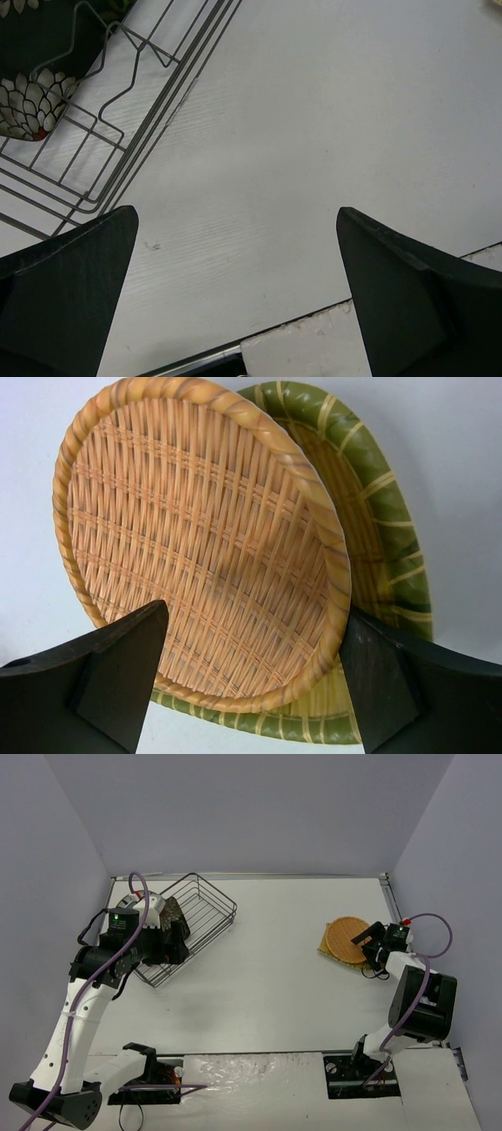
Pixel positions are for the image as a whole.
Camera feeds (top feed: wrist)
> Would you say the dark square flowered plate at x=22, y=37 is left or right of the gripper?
left
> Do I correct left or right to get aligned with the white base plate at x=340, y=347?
right
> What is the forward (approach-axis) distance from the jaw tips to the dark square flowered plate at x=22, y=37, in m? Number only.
0.16
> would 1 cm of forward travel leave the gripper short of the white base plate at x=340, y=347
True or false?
true
